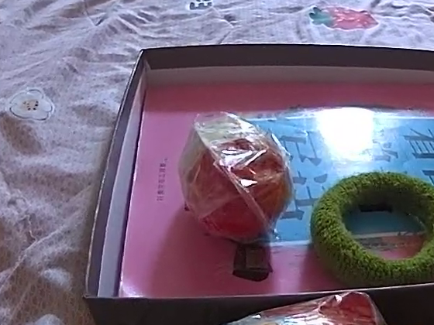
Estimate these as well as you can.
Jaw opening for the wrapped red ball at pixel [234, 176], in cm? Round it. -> ~5 centimetres
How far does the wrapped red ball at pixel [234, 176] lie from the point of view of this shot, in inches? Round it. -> ~8 inches
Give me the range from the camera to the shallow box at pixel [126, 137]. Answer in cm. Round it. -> ~27 centimetres
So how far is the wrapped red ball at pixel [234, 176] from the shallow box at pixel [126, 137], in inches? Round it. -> ~4 inches
